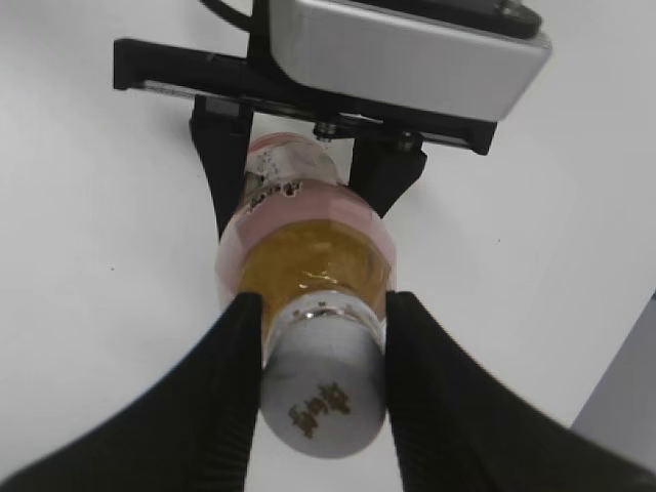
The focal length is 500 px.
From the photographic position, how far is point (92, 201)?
29.7 centimetres

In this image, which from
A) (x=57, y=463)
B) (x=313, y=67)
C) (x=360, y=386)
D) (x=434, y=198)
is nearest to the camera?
(x=57, y=463)

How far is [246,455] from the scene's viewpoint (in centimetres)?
10.0

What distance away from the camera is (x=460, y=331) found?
404 millimetres

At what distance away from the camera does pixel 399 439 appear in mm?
101

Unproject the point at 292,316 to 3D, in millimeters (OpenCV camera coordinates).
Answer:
(-9, 20, 115)

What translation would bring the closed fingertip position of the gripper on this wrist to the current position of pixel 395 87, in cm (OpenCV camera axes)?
(1.9, -6.4, 1.9)

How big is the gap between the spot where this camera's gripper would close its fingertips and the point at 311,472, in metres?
0.288

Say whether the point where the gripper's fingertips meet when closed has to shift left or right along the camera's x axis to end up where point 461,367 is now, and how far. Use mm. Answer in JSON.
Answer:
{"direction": "right", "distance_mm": 23}

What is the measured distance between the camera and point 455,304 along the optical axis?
40.0 cm

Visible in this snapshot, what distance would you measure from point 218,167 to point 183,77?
0.037m

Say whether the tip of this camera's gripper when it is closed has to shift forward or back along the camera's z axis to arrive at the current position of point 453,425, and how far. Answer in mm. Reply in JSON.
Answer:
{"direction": "back", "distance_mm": 52}

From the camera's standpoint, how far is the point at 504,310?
0.418m

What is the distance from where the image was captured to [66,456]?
0.063 metres

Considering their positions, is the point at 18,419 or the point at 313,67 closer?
the point at 313,67

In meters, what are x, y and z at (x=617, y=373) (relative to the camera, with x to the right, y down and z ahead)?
(0.288, 0.147, 0.510)

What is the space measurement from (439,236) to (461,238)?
0.021 m

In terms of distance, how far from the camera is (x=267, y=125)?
0.322 metres

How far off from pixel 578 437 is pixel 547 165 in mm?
392

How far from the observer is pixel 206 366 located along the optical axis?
86 mm

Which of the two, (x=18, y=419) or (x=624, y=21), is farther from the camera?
(x=624, y=21)

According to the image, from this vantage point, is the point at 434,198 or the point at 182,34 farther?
the point at 434,198

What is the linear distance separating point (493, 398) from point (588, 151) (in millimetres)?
419

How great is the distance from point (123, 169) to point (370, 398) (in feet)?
0.814

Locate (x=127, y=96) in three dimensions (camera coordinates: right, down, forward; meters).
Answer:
(-0.120, -0.077, 0.300)

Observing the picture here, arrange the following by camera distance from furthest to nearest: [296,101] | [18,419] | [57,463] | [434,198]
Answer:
[434,198] → [18,419] → [296,101] → [57,463]

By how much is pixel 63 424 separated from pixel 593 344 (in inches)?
16.88
